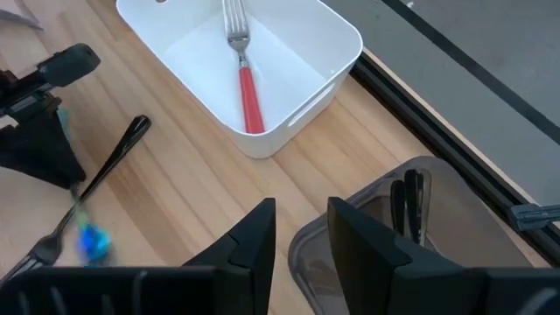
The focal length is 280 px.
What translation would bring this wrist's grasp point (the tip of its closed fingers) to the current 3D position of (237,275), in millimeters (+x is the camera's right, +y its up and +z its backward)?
(-17, 0, 64)

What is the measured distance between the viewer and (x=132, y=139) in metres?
0.294

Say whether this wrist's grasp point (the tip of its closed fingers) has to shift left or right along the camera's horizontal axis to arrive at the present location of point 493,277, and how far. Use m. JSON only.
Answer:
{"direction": "right", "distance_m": 0.017}

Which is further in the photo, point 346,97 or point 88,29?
point 88,29

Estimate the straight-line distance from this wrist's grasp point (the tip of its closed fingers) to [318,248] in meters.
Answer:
0.167

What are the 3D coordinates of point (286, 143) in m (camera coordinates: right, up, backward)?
(0.009, 0.015, -0.295)

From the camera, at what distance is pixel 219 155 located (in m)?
0.291

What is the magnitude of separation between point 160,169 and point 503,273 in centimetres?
28.9

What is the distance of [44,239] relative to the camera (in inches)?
10.19

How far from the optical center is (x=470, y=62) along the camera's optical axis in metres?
1.299

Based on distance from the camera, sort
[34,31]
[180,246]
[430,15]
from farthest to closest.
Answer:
1. [430,15]
2. [34,31]
3. [180,246]

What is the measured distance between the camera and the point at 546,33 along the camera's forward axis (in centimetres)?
135.5

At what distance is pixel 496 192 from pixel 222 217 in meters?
0.257

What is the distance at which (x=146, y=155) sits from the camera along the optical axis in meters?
0.290

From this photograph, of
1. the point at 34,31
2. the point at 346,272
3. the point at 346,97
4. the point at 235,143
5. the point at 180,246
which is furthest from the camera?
the point at 34,31

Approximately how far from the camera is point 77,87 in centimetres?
31.6

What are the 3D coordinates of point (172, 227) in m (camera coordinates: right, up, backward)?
(-0.099, -0.064, -0.267)

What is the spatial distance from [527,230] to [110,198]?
38.8 centimetres

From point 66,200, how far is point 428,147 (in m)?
0.366

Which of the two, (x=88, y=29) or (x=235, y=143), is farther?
(x=88, y=29)

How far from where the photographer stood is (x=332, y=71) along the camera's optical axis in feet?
0.984

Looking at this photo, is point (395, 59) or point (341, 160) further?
point (395, 59)

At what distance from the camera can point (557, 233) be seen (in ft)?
0.809

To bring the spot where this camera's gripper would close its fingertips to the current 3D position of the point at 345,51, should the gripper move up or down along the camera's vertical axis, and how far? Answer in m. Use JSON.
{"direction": "up", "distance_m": 0.118}

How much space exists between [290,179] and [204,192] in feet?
0.282

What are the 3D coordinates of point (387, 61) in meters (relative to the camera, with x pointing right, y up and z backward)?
(0.502, 0.445, -1.299)

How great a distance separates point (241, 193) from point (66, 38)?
28.6cm
